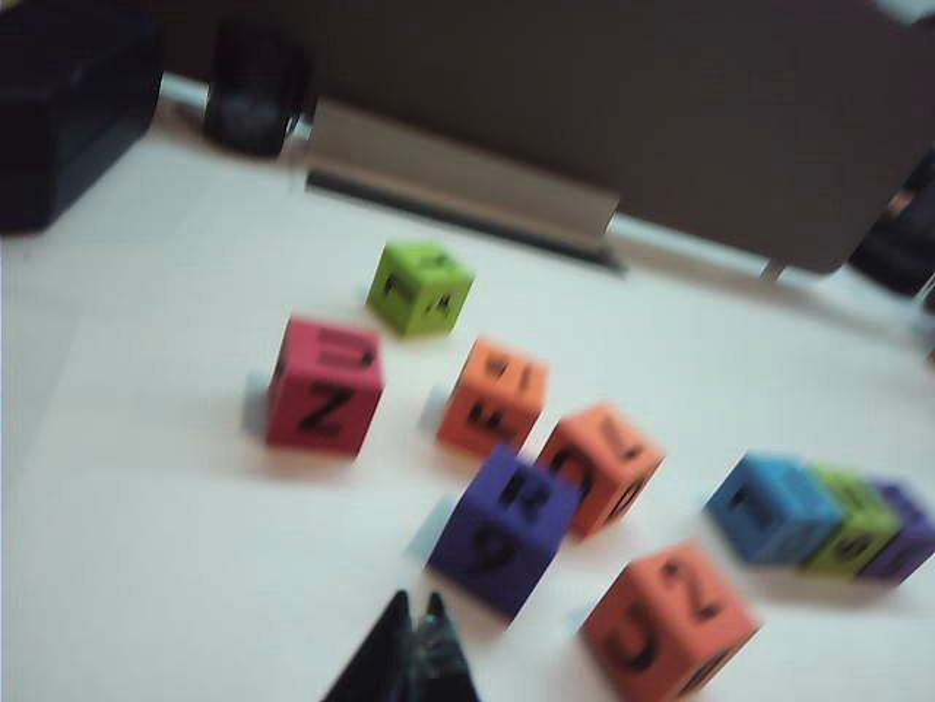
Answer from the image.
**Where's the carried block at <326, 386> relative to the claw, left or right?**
Left.

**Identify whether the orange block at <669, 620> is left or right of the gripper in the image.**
Right.

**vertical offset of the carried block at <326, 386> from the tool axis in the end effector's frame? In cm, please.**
Down 10.0 cm.

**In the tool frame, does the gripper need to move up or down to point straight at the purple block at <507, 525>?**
Down.

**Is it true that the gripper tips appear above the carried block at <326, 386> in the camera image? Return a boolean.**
False.

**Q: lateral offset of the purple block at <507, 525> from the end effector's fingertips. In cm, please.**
Right 2.0 cm.

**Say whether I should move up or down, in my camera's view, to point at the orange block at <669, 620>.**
Down.

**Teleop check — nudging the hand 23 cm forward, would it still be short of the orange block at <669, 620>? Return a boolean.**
False

